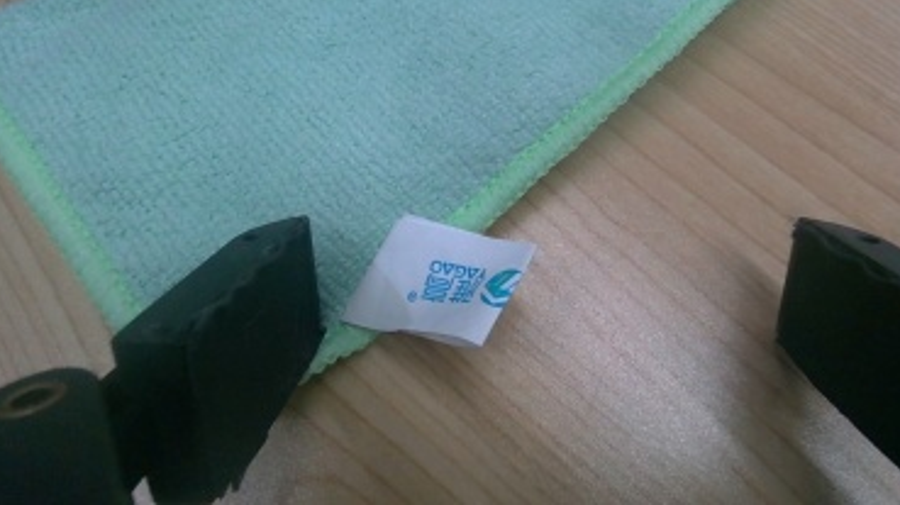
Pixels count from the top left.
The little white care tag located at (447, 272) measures 3 centimetres across.
